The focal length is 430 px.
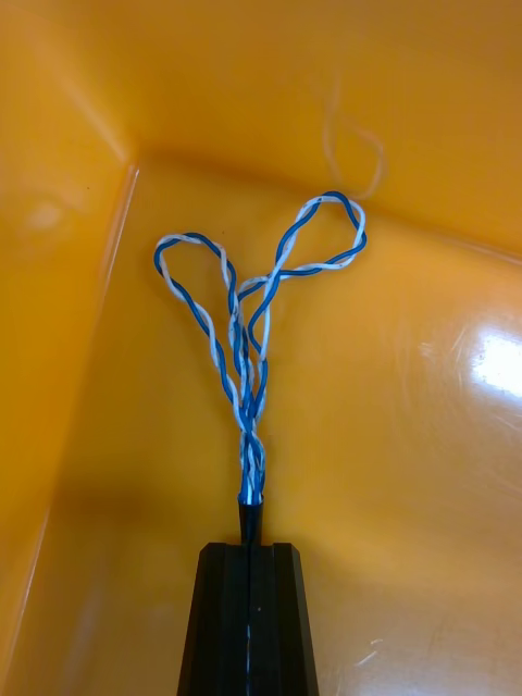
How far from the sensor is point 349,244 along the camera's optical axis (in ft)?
0.331

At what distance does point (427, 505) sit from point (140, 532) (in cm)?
7.1

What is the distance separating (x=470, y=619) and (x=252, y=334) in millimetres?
89

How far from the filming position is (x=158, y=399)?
0.104m

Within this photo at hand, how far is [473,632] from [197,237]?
0.118 metres

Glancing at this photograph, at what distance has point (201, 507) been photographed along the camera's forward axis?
0.105 m

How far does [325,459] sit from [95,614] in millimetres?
71

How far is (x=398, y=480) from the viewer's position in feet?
0.339

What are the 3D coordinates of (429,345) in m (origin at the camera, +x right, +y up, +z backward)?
(0.042, 0.001, -0.102)

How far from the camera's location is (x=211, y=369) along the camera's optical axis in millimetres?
104

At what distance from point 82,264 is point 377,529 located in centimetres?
9.3

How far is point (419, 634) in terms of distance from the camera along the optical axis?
105 mm

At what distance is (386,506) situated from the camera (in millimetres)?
104

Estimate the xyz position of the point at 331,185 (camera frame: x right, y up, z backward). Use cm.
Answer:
(1.8, 3.6, -9.6)

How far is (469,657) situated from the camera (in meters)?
0.106

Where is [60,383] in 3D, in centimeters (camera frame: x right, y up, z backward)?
(-4.4, -0.8, -9.8)

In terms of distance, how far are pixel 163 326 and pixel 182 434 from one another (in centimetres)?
2.7

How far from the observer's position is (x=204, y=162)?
0.099m
